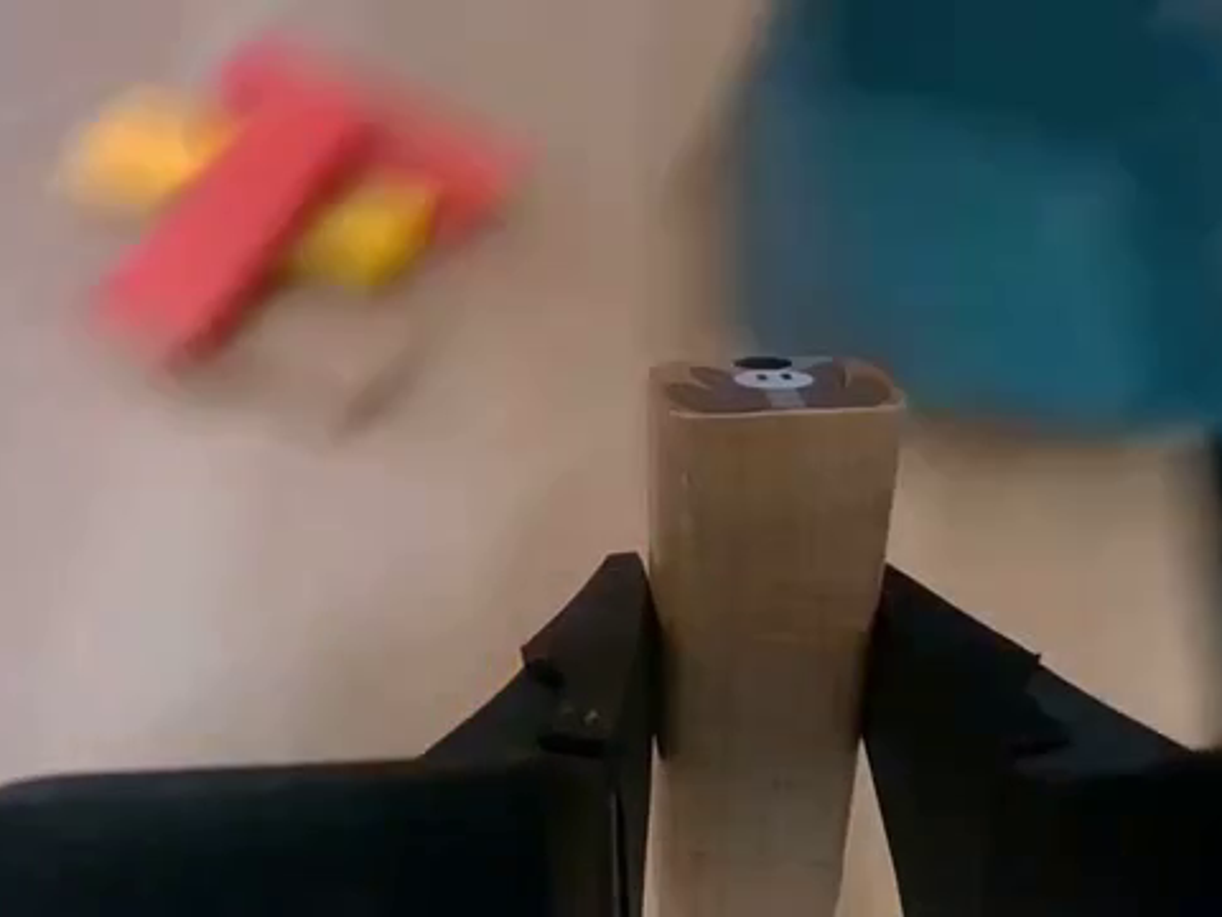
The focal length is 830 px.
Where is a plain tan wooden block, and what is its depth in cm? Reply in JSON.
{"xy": [775, 429], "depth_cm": 7.9}
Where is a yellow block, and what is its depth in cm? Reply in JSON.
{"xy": [156, 138], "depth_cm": 21.3}
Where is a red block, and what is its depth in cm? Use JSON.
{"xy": [187, 284], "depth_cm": 18.9}
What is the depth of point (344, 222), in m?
0.22
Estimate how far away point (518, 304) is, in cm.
25.1
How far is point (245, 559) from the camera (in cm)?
20.5
